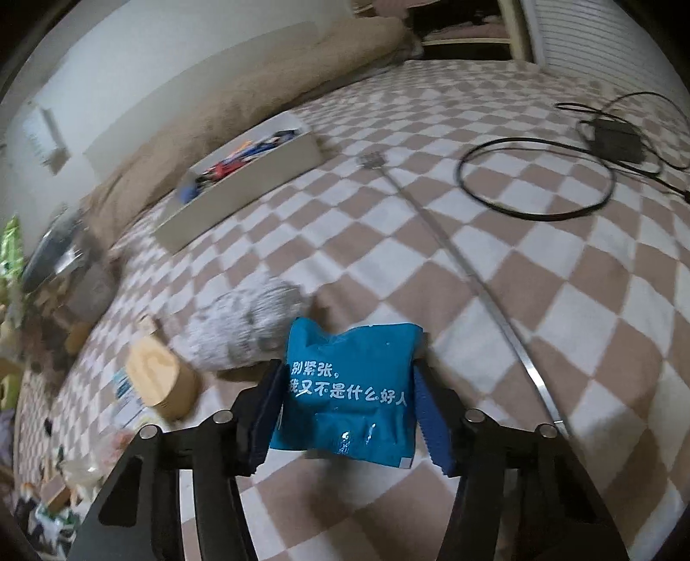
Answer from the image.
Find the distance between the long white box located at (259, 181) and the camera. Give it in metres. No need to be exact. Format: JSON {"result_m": 0.31}
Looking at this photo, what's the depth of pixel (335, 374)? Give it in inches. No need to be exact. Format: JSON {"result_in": 4}
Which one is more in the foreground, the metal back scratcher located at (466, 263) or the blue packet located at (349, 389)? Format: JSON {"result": "blue packet"}
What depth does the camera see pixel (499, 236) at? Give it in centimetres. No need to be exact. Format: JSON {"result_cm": 15}
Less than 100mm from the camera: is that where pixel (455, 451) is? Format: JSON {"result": true}
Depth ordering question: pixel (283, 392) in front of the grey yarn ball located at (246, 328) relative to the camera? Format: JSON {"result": true}
